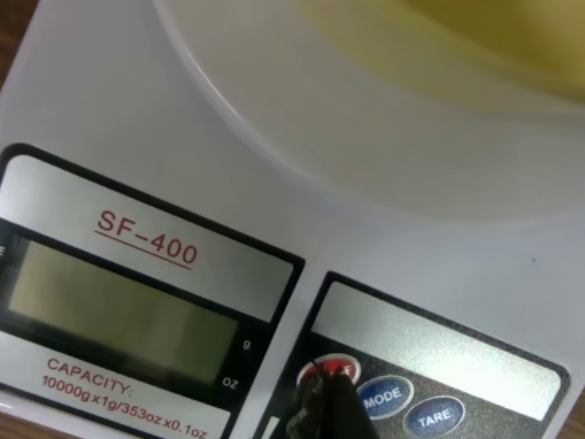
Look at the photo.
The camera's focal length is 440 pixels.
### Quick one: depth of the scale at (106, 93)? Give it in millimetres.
Its depth is about 92 millimetres.

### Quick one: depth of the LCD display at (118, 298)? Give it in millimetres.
Its depth is about 99 millimetres.

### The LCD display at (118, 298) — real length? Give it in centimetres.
Somewhere around 5.0 centimetres.

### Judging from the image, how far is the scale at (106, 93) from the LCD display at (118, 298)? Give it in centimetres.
About 4.5 centimetres.

